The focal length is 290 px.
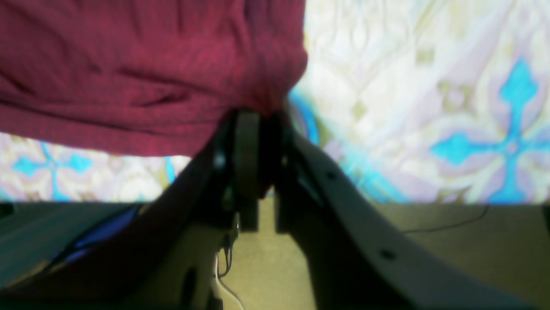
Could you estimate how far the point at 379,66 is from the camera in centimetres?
12.6

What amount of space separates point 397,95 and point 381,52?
20 mm

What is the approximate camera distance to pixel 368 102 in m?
0.131

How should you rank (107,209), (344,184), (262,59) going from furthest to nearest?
(107,209), (262,59), (344,184)

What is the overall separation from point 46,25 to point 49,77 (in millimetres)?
26

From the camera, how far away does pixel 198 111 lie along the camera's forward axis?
0.444 ft

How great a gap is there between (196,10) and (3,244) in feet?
1.291

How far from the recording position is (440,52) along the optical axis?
0.397 feet

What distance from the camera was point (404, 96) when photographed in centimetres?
12.8

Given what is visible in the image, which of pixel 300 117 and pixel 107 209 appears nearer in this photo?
pixel 300 117

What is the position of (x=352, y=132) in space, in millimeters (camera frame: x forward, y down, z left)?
(136, -11, -36)

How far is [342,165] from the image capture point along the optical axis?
0.462 feet

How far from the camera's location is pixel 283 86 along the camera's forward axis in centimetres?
12.5

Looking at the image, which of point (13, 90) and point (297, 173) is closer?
point (297, 173)

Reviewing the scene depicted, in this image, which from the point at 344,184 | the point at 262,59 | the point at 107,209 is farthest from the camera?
the point at 107,209

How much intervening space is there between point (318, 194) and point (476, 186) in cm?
9.7

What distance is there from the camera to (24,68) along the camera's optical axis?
0.469ft

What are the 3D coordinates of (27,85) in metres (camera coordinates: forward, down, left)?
(0.146, -0.038, 0.134)

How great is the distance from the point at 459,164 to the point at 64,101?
0.197 meters

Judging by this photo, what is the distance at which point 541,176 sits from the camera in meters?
0.127

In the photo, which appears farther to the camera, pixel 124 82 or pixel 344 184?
pixel 124 82

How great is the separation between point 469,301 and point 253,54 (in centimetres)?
10.6

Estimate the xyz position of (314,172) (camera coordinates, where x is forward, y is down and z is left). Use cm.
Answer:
(8.1, 0.5, -1.1)
